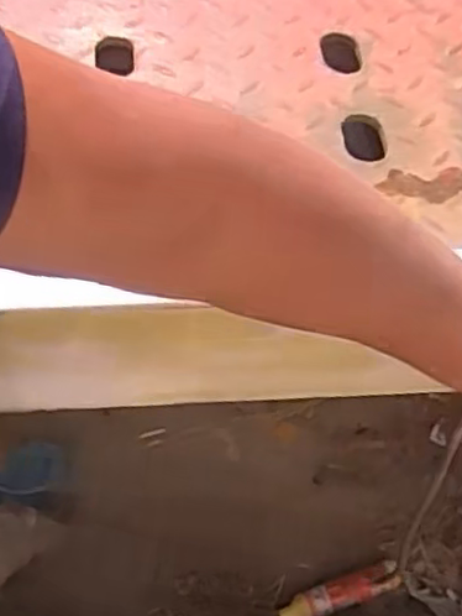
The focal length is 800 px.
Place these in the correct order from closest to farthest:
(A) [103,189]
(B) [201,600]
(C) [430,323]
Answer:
1. (A) [103,189]
2. (C) [430,323]
3. (B) [201,600]

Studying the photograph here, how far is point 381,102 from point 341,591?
3.297 feet

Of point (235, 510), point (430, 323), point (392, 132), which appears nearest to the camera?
point (430, 323)

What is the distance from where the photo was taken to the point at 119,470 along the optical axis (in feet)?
5.43

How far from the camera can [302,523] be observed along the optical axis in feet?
5.17

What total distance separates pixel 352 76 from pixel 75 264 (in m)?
0.44

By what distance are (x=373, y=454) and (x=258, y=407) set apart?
263 mm

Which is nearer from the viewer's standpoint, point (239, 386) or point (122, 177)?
point (122, 177)

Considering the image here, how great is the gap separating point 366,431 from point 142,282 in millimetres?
1405

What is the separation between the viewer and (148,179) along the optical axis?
12.29 inches

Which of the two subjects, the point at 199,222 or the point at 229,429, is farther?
the point at 229,429

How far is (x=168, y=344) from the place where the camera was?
0.52m

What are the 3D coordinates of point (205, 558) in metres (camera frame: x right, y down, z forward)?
(-0.049, 0.484, 1.530)

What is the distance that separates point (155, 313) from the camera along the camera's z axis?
1.625 feet

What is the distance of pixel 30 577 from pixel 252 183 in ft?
4.30

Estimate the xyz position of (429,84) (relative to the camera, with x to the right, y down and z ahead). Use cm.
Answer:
(17.0, -19.1, 71.5)

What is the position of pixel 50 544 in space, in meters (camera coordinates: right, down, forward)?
(-0.348, 0.455, 1.511)

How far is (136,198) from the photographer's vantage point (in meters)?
0.31

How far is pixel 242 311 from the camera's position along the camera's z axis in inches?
15.92

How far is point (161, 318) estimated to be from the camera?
19.66 inches

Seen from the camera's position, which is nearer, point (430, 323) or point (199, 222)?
point (199, 222)

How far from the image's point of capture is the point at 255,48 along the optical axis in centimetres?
73.6

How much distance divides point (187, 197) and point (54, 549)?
1325mm
